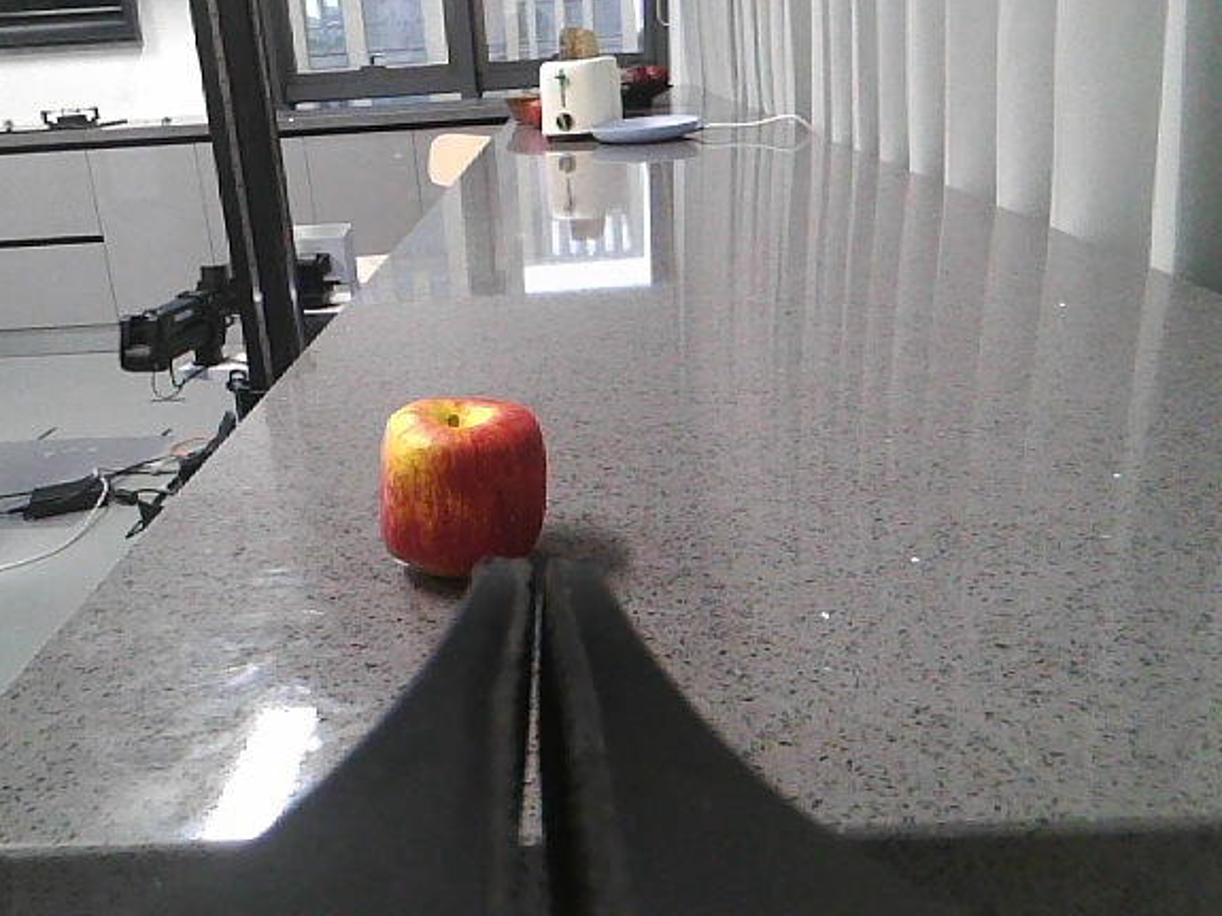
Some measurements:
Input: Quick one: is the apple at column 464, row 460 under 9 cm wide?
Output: Yes.
